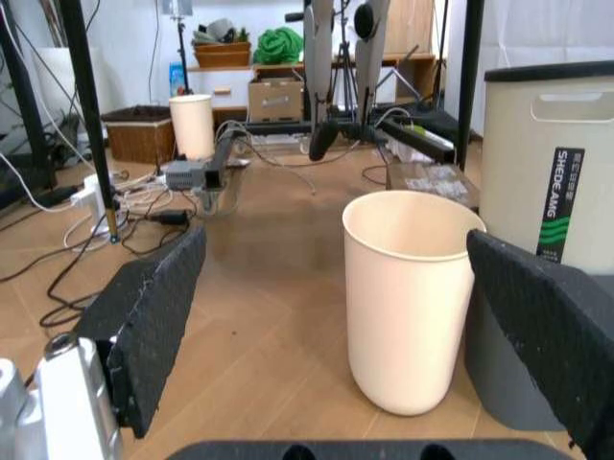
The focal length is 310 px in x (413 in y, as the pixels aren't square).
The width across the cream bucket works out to 7.5 in.
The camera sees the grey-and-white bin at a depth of 16.4 in.
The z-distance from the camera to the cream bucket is 17.8 in.
